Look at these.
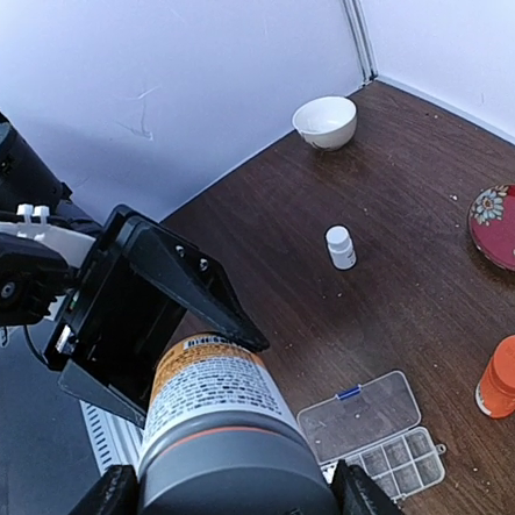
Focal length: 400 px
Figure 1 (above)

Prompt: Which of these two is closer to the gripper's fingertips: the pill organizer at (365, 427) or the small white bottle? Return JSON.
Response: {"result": "pill organizer"}

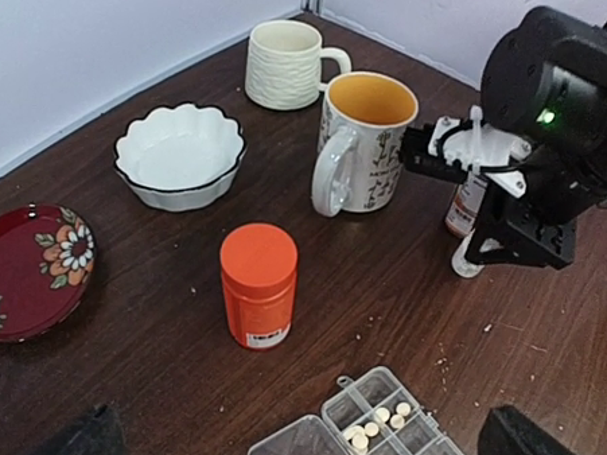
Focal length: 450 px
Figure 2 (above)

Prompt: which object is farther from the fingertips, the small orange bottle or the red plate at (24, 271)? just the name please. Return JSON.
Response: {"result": "red plate"}

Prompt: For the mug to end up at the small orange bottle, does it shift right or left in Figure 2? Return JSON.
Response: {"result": "left"}

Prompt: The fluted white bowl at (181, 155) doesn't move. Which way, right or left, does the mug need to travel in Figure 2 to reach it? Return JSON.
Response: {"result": "left"}

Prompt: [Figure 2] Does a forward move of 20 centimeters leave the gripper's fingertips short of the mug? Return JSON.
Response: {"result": true}

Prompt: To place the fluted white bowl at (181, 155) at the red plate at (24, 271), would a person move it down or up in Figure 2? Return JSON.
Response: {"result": "down"}

